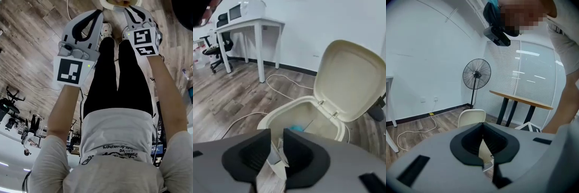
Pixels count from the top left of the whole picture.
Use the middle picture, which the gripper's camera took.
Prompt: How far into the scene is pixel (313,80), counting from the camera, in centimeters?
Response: 128.2cm

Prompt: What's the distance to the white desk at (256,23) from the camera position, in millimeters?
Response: 560mm

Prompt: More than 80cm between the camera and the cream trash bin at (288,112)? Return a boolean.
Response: False

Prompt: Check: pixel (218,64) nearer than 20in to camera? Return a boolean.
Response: False

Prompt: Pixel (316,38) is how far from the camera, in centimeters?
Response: 99.2cm

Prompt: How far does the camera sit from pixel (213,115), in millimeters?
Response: 588mm

